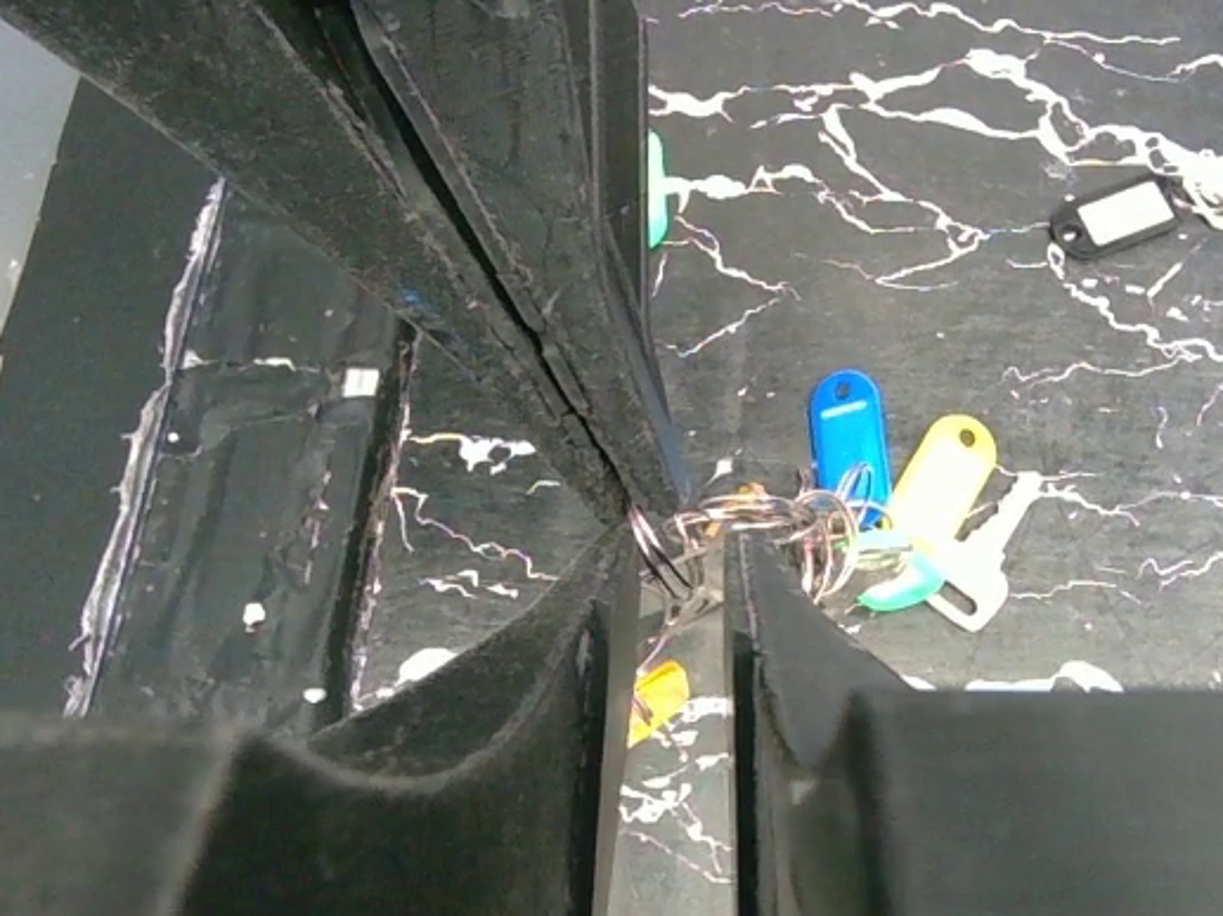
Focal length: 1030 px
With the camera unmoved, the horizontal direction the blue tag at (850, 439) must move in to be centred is left.
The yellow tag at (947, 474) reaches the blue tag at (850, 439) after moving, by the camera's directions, 29 mm to the left, 11 mm up and 3 mm back.
